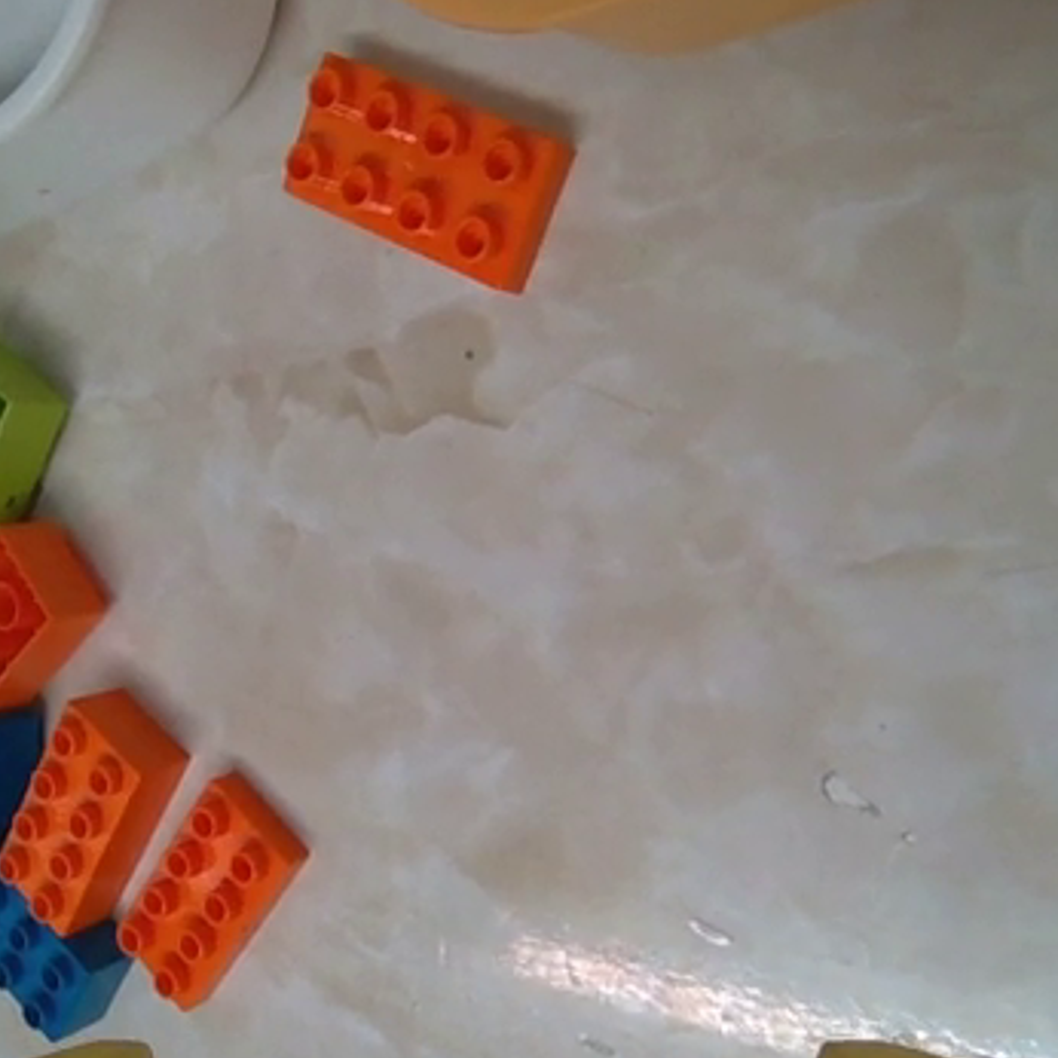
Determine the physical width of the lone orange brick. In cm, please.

3.2 cm

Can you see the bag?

no

